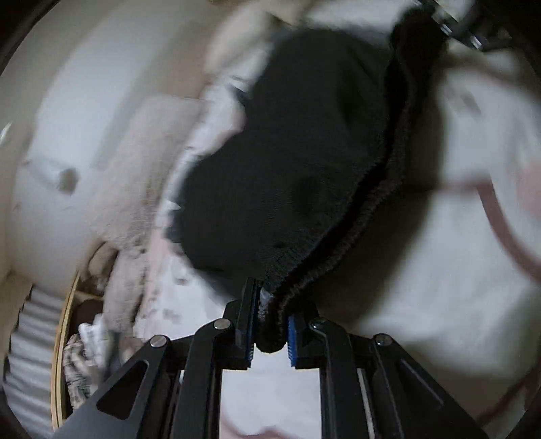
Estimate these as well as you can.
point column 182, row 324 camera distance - 285 mm
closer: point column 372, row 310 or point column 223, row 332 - point column 223, row 332
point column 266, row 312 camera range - 98 mm
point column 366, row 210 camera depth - 98 mm
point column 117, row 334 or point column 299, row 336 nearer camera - point column 299, row 336
